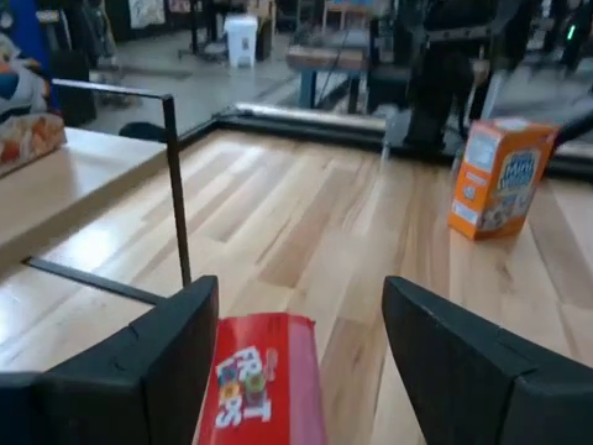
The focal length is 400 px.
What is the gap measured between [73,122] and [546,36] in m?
3.694

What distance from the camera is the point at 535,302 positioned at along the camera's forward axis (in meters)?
0.371

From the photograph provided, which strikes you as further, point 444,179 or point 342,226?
point 444,179

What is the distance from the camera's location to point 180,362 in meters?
0.073

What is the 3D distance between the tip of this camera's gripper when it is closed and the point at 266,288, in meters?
0.260

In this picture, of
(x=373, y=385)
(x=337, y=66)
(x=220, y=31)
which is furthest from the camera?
(x=220, y=31)

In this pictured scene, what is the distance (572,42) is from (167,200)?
1681 mm

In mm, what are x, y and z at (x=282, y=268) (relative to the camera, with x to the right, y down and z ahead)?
(-15, 45, 392)

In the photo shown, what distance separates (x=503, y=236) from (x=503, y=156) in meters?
0.104

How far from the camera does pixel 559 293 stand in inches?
15.11

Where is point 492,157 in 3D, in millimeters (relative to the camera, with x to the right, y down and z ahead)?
(193, -64, 408)

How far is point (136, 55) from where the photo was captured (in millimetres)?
5556

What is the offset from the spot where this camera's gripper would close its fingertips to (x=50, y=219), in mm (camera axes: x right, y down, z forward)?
(-115, -21, 65)

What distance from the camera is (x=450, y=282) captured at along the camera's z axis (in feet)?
1.276

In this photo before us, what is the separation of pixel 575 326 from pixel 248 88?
4.671 meters

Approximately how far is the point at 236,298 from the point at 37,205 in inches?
7.78

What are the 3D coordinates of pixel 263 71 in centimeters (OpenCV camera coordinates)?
(-45.0, -204.6, 540.4)

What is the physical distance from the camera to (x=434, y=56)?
47.3 centimetres

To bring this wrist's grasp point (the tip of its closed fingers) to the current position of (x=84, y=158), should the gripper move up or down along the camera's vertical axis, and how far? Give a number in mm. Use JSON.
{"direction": "up", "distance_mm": 58}

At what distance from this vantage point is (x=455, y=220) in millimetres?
470

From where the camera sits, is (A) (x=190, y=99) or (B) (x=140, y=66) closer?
(A) (x=190, y=99)

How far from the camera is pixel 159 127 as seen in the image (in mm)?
612

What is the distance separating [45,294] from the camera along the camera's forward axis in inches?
13.30

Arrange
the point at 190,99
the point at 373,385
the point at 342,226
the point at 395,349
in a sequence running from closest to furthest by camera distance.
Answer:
the point at 395,349, the point at 373,385, the point at 342,226, the point at 190,99

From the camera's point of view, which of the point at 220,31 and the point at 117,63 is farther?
the point at 220,31

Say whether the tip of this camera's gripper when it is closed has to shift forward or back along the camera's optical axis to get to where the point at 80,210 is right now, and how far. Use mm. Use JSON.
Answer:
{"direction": "forward", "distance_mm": 81}

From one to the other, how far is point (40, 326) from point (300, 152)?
45.8 centimetres
